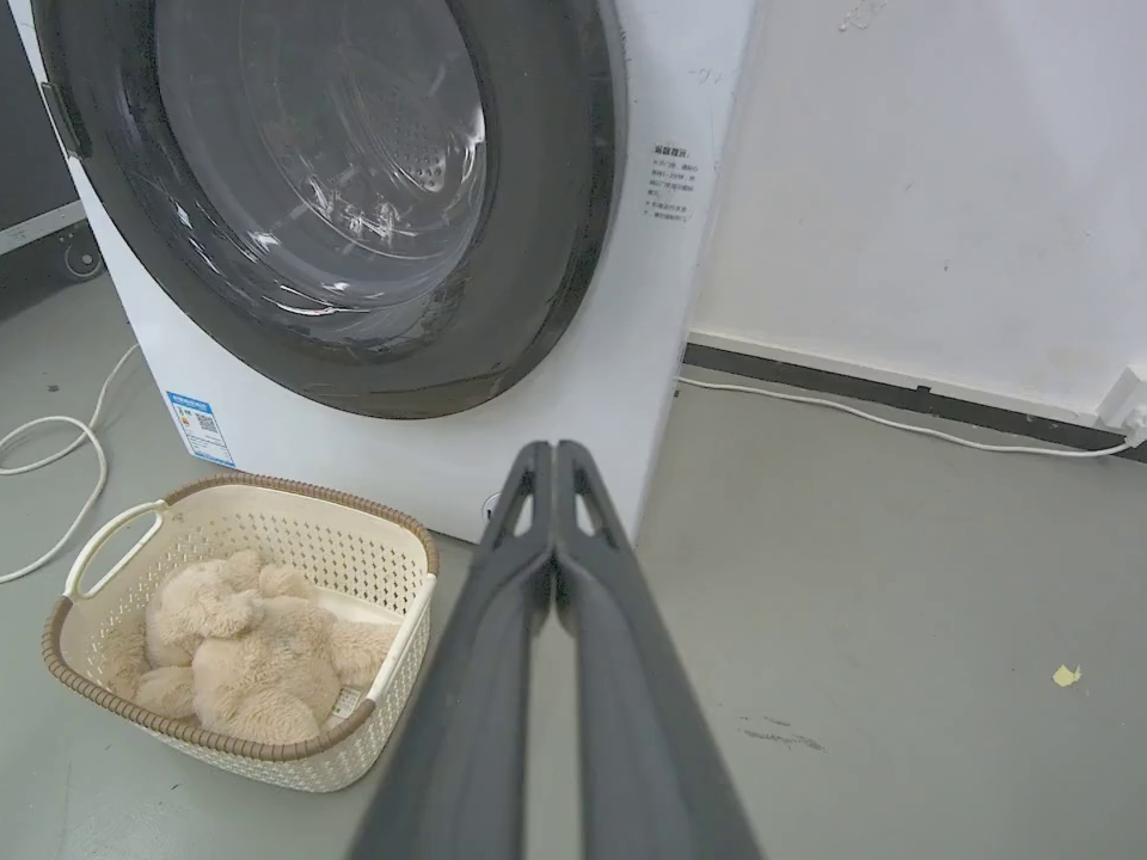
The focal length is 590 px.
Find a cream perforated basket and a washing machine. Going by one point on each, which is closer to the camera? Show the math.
Cream perforated basket: at (365, 551), depth ≈ 61.1 cm
Washing machine: at (396, 180), depth ≈ 50.1 cm
Compare the depths: 50.1 < 61.1
Closer: washing machine
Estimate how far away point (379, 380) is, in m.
0.524
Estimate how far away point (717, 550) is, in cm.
75.8
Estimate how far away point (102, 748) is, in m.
0.533
